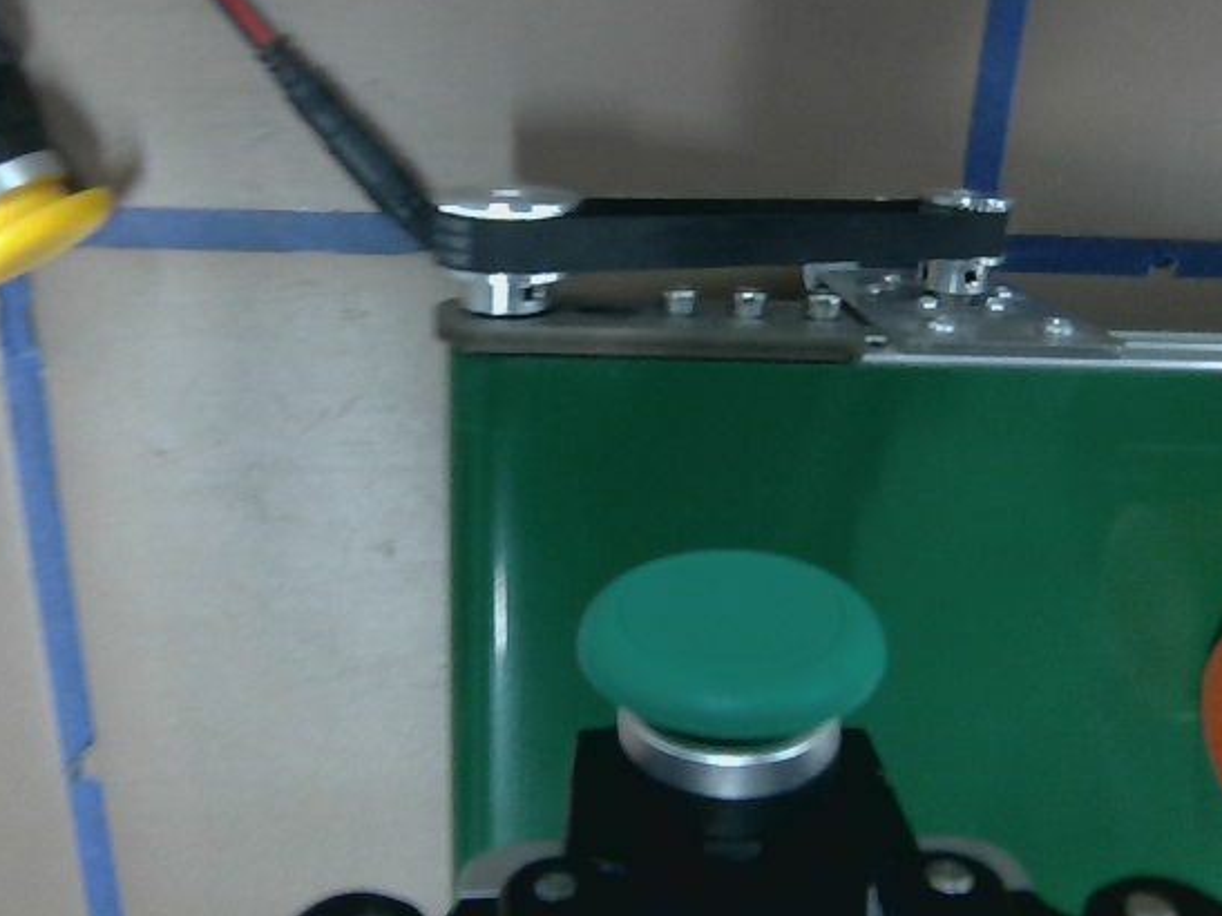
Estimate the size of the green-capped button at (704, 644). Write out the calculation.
Real size ~ 3.7 cm
Opposite edges: (579, 644), (883, 644)
Size in pixels = 883 - 579 = 304 px
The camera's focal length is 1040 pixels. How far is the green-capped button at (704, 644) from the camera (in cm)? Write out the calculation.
Depth = focal length * real size / size in pixels = 1040 * 3.7 / 304 = 12.7 cm
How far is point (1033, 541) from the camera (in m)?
0.218
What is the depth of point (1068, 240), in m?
0.270
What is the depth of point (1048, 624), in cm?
22.4
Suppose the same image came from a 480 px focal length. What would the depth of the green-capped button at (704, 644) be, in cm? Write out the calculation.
Depth = focal length * real size / size in pixels = 480 * 3.7 / 304 = 5.8 cm
